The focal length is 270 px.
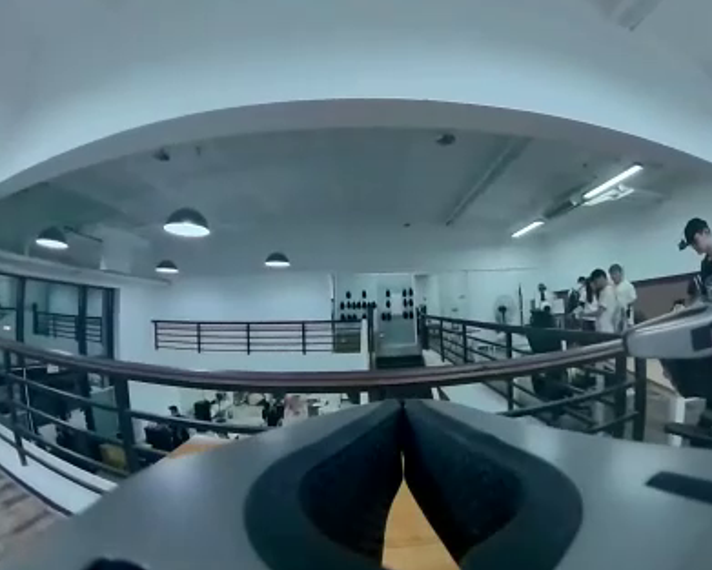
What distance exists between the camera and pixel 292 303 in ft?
21.41

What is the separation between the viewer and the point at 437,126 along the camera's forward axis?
1194mm

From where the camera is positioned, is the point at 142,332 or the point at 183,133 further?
the point at 142,332

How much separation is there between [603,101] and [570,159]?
3085mm

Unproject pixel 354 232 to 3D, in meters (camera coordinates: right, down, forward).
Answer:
(-0.054, -1.214, 6.271)

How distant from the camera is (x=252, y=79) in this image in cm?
108.9

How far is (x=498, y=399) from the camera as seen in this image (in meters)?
2.72

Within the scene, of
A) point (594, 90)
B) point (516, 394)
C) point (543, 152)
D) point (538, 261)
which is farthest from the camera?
point (538, 261)

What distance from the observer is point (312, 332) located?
6.63 metres

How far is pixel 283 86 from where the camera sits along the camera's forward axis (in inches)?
42.17

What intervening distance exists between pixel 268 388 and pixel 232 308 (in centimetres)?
615.6

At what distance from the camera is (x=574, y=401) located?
0.97 m

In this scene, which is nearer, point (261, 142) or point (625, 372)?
point (625, 372)

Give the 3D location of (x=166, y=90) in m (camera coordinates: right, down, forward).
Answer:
(-1.028, -0.987, 1.127)

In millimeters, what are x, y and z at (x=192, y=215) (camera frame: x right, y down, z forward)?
(-1800, -725, 2788)

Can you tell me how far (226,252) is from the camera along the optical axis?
6.58m

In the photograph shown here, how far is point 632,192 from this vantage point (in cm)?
283.6

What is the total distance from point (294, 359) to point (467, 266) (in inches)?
181.75

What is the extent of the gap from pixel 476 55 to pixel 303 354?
21.019 feet

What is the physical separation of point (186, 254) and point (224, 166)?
147.65 inches

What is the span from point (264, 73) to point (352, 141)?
2.52m

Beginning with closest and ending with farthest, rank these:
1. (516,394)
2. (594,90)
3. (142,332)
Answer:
(594,90), (516,394), (142,332)

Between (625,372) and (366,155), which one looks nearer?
(625,372)
